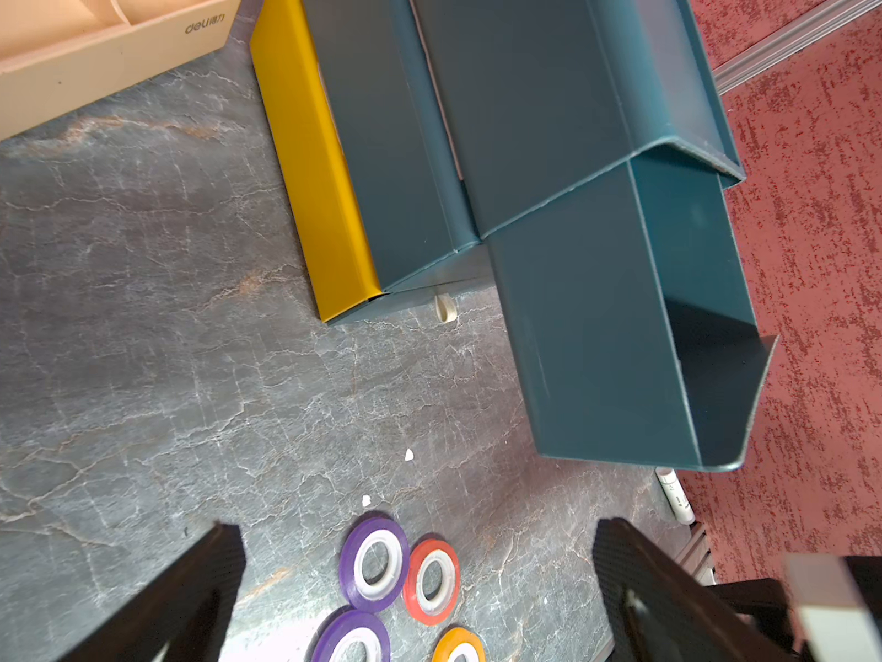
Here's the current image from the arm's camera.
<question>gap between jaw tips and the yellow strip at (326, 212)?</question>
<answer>It's 19.0cm.</answer>
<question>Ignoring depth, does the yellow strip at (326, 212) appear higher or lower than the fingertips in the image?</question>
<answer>The yellow strip at (326, 212) is higher in the image.</answer>
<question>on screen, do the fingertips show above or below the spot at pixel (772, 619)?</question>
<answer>The fingertips appear above the spot at pixel (772, 619) in the photo.</answer>
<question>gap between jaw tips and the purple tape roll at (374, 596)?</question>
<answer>It's 19.8cm.</answer>
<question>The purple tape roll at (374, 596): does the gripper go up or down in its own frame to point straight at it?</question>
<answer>Shift down.</answer>
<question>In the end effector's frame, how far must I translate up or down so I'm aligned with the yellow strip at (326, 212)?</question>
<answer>It's 4.4cm up in the gripper's frame.</answer>
